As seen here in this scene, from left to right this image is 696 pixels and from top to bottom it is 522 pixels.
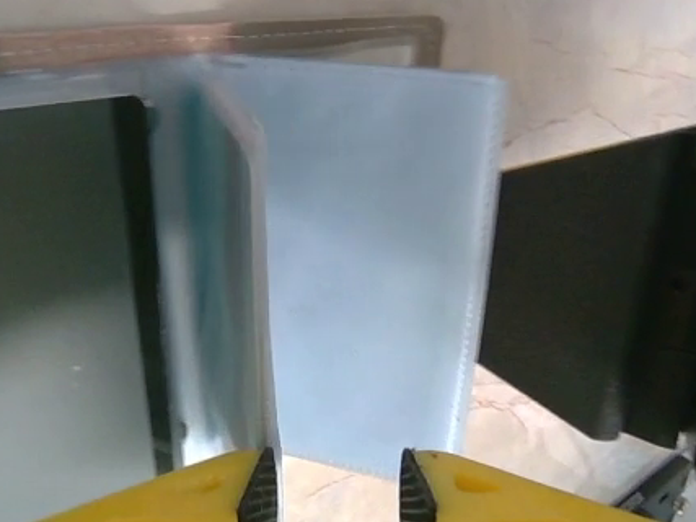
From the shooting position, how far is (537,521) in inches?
2.76

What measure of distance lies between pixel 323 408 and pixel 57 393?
0.053 metres

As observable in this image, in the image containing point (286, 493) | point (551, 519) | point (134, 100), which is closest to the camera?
point (551, 519)

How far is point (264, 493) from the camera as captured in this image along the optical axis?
3.41 inches

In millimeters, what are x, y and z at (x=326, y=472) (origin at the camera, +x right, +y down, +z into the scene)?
(-6, 64, 195)

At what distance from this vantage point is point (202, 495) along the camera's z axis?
75mm

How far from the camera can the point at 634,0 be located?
0.218 metres

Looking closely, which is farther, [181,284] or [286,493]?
[286,493]

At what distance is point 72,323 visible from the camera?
12.2cm

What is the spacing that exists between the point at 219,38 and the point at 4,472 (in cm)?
9.4

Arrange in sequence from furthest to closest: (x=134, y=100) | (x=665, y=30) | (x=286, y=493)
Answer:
(x=665, y=30) → (x=286, y=493) → (x=134, y=100)

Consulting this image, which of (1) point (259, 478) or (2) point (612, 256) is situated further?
(2) point (612, 256)

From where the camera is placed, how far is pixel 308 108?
0.373ft

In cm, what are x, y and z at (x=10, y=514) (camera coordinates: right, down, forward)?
(-6.8, 5.1, 12.8)

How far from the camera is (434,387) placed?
4.95 inches

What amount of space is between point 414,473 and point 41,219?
7.5cm

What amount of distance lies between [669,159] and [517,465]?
0.689 ft

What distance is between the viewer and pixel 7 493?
0.413 feet

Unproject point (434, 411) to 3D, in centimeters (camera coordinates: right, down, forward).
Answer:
(1.7, 3.0, 12.7)

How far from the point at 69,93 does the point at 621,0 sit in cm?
18.6

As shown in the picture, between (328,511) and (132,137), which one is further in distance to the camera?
(328,511)

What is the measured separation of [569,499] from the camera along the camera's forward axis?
0.240 ft
